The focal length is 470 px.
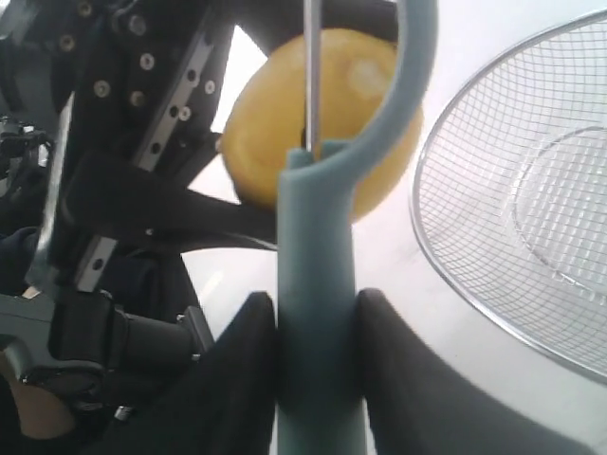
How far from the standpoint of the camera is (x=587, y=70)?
34.0 centimetres

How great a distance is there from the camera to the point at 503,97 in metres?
0.371

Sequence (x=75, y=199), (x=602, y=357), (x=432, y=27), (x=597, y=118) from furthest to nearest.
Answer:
(x=597, y=118) > (x=602, y=357) > (x=75, y=199) > (x=432, y=27)

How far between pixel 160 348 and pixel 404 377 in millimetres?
509

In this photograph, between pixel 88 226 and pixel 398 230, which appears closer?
pixel 88 226

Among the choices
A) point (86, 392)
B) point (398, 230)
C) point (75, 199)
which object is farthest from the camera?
point (86, 392)

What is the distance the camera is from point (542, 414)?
28.9 cm

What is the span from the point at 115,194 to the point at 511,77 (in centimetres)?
32.3

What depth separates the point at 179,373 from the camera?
0.543 m

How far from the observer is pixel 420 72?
0.317 ft

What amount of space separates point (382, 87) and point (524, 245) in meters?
0.256

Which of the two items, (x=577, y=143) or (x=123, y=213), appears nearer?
(x=123, y=213)

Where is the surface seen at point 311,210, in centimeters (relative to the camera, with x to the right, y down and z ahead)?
(0.2, 0.0, 9.9)

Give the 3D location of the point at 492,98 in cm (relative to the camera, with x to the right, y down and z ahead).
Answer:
(15.0, -8.8, 37.1)

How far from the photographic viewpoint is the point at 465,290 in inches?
11.34

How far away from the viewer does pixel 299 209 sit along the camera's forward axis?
0.099 metres

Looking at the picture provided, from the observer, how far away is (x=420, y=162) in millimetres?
356

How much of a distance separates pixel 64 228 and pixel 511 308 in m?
0.287

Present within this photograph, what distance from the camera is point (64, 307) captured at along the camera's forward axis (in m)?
0.485

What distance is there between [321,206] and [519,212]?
295 millimetres

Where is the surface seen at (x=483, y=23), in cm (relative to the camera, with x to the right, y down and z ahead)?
(17.1, -17.6, 44.5)

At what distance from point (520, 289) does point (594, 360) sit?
62 millimetres

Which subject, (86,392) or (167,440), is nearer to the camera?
(167,440)
